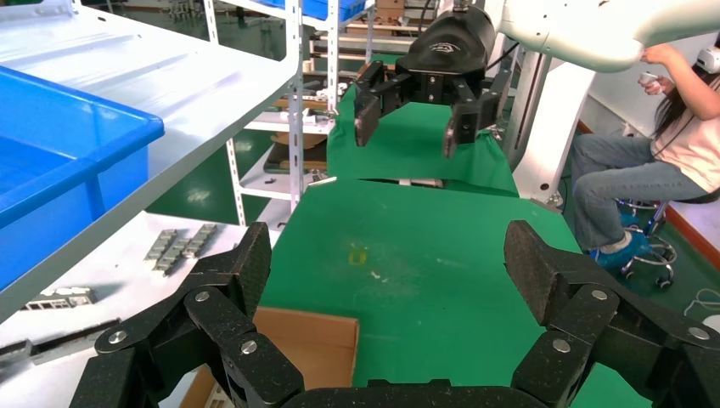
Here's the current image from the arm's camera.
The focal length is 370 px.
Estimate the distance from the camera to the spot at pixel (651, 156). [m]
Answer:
1.82 m
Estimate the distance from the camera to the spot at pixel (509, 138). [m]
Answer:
1.98 m
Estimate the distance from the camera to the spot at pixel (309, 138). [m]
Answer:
1.77 m
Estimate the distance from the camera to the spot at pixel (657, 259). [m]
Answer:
2.04 m
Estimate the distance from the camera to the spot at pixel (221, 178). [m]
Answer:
2.40 m
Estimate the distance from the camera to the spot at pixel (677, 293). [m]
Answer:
1.87 m
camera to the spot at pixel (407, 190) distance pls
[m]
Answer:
0.92 m
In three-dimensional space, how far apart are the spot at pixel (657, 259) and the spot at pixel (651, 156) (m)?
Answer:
0.62 m
